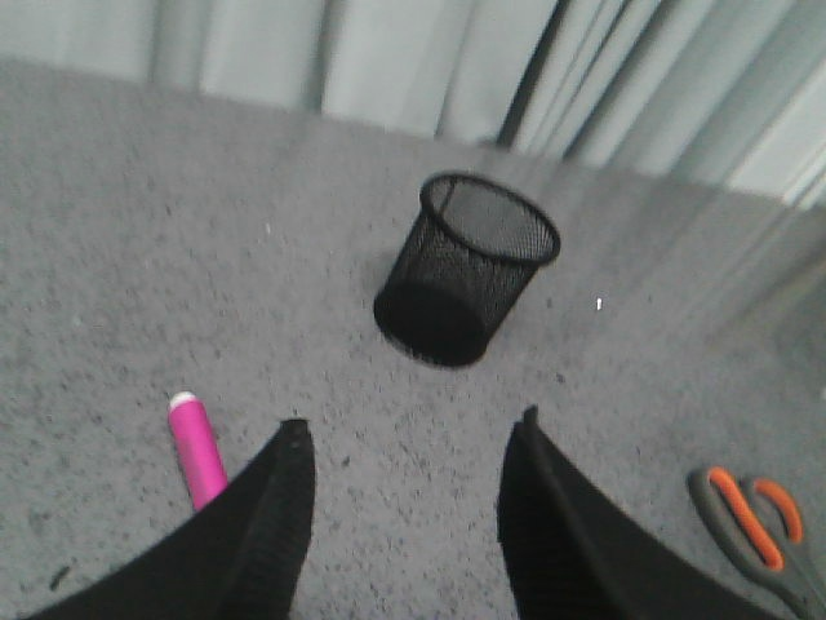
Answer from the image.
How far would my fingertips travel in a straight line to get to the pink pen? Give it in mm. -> 191 millimetres, roughly.
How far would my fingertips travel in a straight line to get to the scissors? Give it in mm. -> 352 millimetres, roughly.
